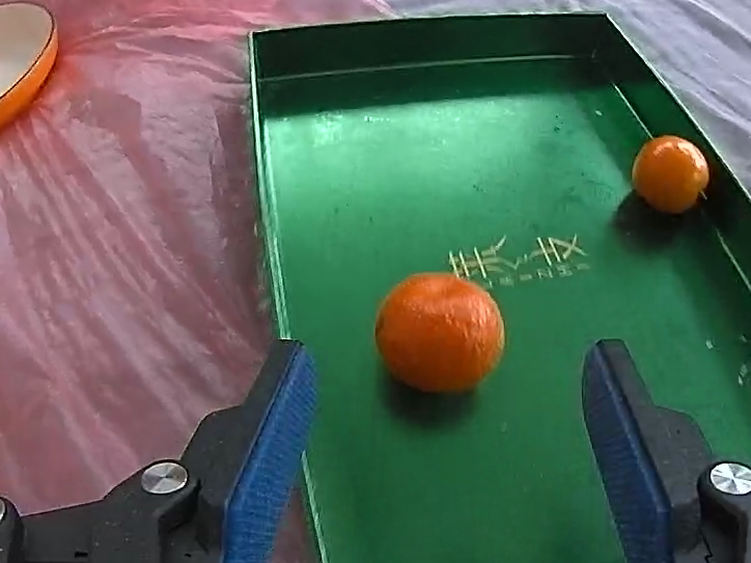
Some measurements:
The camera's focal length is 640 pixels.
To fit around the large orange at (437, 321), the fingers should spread 4.5 centimeters.
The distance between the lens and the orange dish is 36.1 centimeters.
